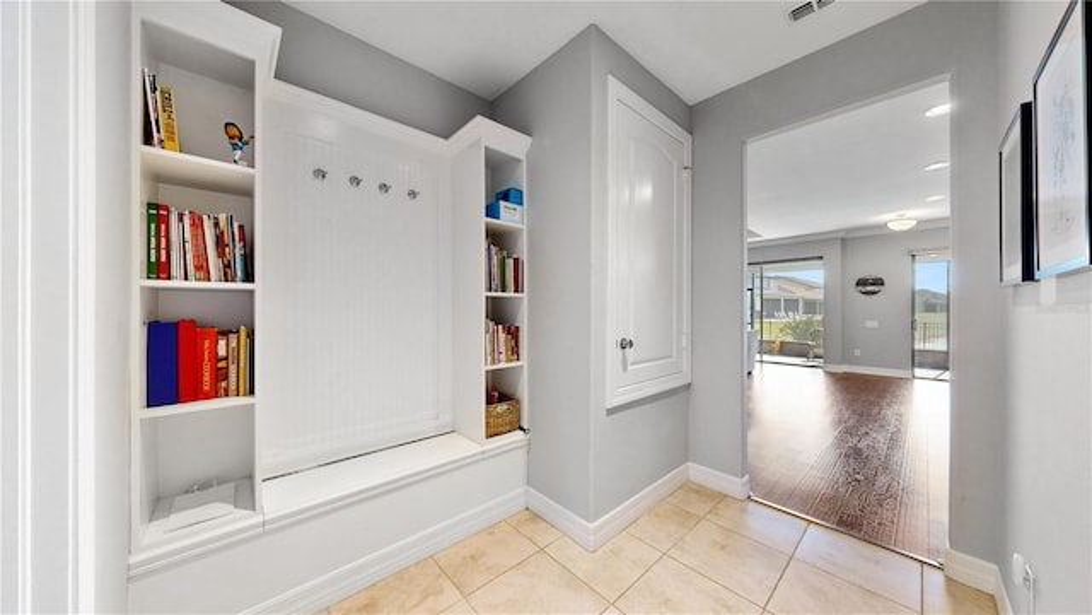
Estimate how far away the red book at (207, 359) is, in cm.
133.5
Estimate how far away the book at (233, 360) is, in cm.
138.2
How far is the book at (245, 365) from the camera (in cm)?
139.6
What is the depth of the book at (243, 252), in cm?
140.6
